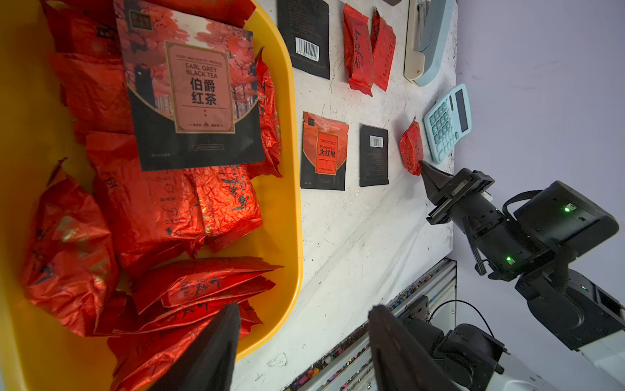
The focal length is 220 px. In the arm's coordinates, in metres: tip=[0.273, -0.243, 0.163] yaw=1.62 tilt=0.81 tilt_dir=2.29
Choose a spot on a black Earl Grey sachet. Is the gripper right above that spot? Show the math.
Black Earl Grey sachet: pixel (192, 94)
Going straight down, the gripper lands at: (227, 261)
Gap right in the image ≈ -0.027 m
Gap up in the image ≈ 0.109 m
Image right, in the arm's axes = (cos(yaw), sin(yaw)) = (cos(1.62), sin(1.62)) = (-0.049, 0.999)
Image up, in the arm's axes = (-sin(yaw), cos(yaw)) = (-0.999, -0.049)
Move = gap right × image right + gap up × image up = -0.027 × (-0.049, 0.999) + 0.109 × (-0.999, -0.049) = (-0.108, -0.032) m
Goal = tip + move = (0.273, -0.243) + (-0.108, -0.032) = (0.165, -0.275) m
Distance to move = √((-0.108)² + (-0.032)²) = 0.113 m
Lined up (within 0.02 m)? 0.113 ≥ 0.02, so no
